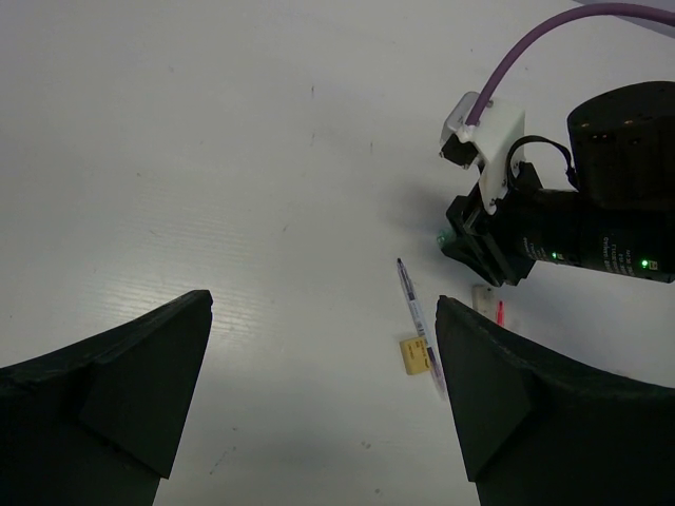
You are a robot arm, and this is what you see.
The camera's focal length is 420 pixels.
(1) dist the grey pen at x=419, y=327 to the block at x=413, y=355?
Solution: Best guess: 30 mm.
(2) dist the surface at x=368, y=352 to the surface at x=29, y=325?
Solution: Best guess: 282 mm.
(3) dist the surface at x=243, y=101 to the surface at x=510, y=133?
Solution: Best guess: 261 mm.
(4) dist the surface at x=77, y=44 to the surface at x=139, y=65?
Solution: Best guess: 56 mm.
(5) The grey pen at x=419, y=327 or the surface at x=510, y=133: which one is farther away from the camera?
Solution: the grey pen at x=419, y=327
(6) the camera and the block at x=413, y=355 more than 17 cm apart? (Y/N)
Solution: Y
